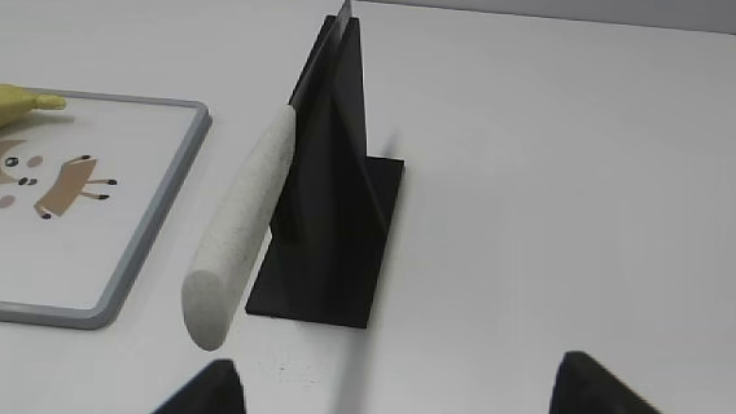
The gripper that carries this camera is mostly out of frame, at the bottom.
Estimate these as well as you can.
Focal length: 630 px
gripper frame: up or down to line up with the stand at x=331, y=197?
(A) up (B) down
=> B
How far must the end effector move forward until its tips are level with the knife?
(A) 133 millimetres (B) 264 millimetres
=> A
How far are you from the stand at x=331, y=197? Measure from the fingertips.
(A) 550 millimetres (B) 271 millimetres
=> B
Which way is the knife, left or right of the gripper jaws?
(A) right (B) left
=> B
